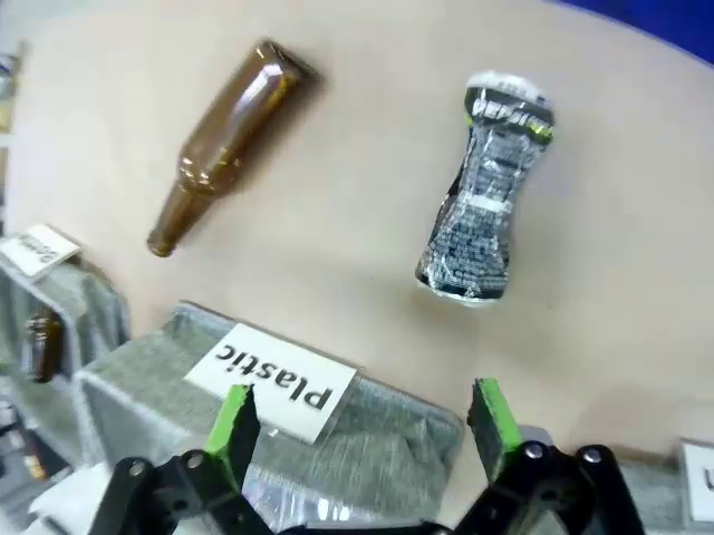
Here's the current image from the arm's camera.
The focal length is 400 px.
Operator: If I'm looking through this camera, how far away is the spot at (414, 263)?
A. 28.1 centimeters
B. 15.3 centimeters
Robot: A.
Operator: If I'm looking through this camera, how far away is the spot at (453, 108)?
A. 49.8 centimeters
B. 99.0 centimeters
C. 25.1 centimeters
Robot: C.
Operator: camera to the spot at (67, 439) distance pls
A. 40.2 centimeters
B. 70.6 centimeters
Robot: A.
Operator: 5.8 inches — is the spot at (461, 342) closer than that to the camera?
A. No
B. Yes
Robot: A.
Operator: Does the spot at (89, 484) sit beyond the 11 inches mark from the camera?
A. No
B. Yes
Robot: B.
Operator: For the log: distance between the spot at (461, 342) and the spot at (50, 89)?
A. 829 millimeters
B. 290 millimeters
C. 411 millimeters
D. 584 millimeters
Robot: D.
